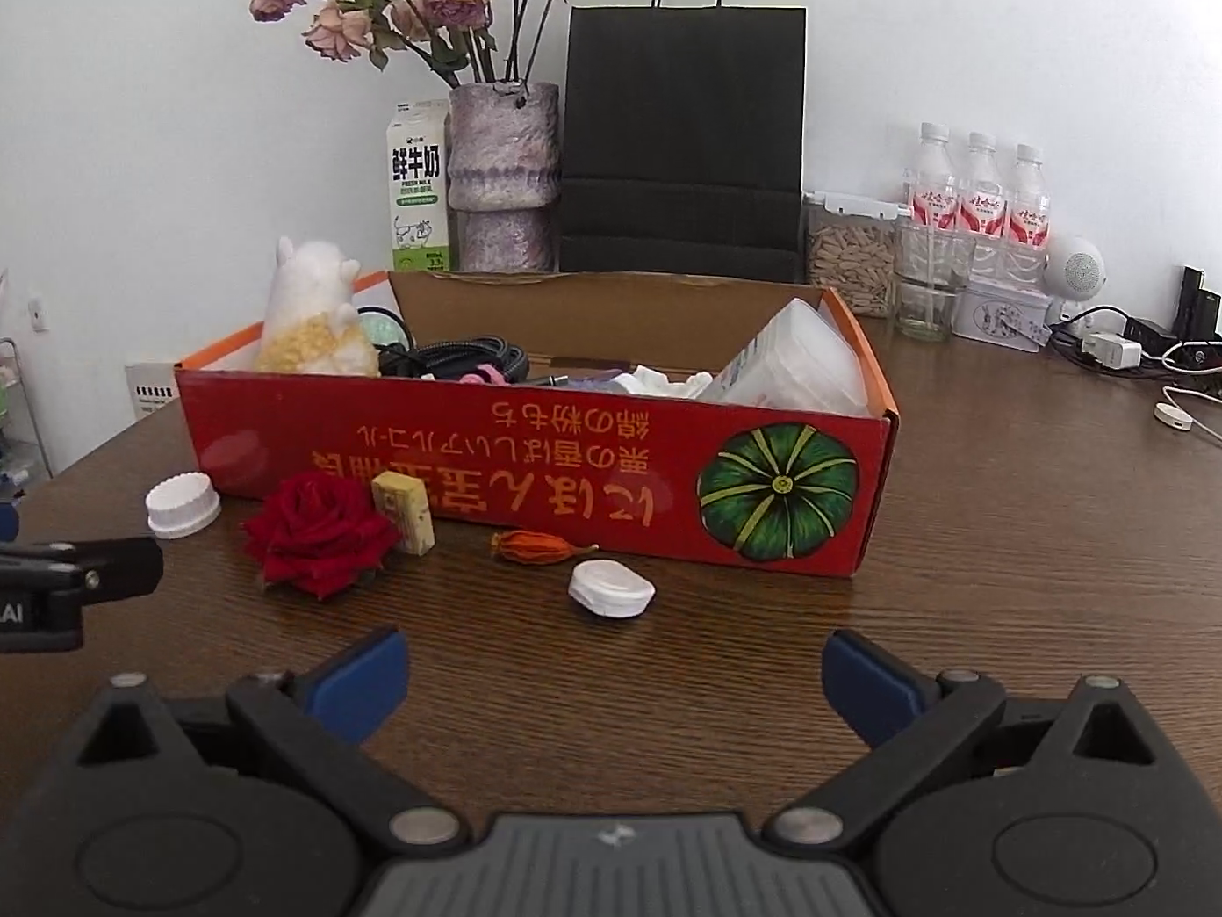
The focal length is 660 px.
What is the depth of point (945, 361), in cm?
53.2
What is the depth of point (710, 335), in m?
0.44
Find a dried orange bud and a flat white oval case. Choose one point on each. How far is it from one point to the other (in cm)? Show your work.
Dried orange bud: pixel (535, 545), depth ~ 25.4 cm
Flat white oval case: pixel (610, 588), depth ~ 22.6 cm
Gap in the image plane ~ 3.2 cm
Depth gap = 25.4 - 22.6 = 2.8 cm
Straight-line distance = sqrt(gap in the image plane**2 + depth gap**2) = sqrt(3.2**2 + 2.8**2) = 4.3 cm
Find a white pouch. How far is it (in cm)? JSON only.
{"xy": [794, 364], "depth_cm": 24.2}
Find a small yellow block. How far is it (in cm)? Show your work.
Location: (404, 512)
Edge pixels: (394, 471), (412, 555)
Span in pixels = sqrt((412 - 394)**2 + (555 - 471)**2) = 86 px
True span ~ 3.6 cm
Depth = focal length * true span / span in pixels = 660 * 3.6 / 86 = 27.6 cm
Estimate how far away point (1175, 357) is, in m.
0.58
